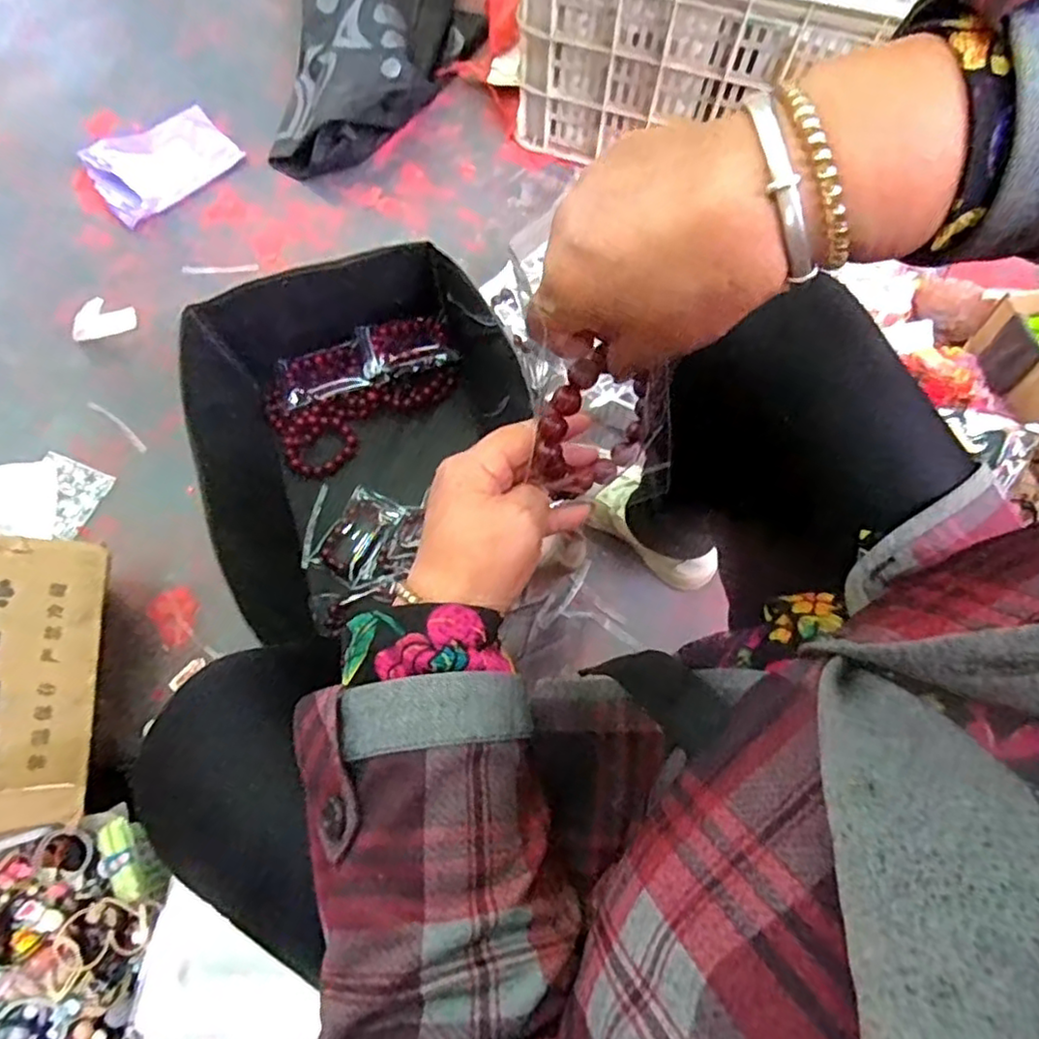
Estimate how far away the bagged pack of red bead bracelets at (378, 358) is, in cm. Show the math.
Edges: (277, 384), (447, 333)
Physical span: about 22.9 cm
Apparent span = sqrt((447 - 277)^2 + (384 - 333)^2) = 177 px
Focal length: about 660 px
Distance = focal length * physical span / apparent span = 660 * 22.9 / 177 = 85.4 cm
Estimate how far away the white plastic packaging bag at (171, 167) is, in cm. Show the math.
Edges: (98, 193), (216, 127)
Physical span: about 20.5 cm
Apparent span = sqrt((216 - 98)^2 + (193 - 127)^2) = 135 px
Distance = focal length * physical span / apparent span = 660 * 20.5 / 135 = 100.2 cm
